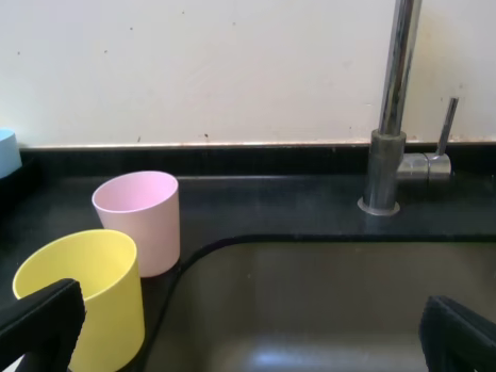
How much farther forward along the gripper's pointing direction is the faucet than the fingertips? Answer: 0.281 meters
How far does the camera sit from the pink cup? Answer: 0.295 meters
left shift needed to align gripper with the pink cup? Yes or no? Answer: Yes
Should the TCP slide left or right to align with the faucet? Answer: Right
